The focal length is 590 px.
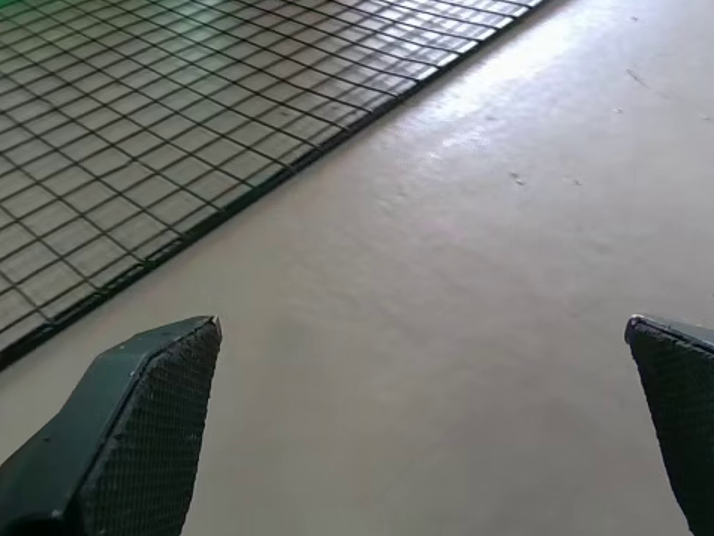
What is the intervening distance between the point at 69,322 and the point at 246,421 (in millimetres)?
51

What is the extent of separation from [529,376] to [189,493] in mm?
69

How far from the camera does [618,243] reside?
146mm

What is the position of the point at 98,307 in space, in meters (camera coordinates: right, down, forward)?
(-0.058, 0.009, 0.134)

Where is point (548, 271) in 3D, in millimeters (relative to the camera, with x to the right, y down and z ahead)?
(46, 1, 140)

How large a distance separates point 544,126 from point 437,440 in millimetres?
112

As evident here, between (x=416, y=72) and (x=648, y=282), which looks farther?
(x=416, y=72)

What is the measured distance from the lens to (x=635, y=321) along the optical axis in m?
0.100

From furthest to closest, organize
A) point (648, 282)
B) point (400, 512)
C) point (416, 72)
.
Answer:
point (416, 72) → point (648, 282) → point (400, 512)

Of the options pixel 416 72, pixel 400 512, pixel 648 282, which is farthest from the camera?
pixel 416 72

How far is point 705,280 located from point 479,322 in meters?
0.056

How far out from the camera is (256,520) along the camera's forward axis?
0.094 m

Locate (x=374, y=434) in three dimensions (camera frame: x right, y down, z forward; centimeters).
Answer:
(0.3, 3.1, 11.0)

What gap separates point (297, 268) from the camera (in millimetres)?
141

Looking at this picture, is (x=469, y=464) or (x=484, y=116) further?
(x=484, y=116)

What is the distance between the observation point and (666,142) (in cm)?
17.6

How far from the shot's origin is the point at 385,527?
0.320 feet

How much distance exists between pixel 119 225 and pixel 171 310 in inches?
1.32

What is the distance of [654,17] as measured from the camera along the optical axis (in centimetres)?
23.2

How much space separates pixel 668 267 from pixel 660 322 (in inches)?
2.14

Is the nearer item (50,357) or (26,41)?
(50,357)

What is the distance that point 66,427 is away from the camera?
0.064m

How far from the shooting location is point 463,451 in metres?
0.108
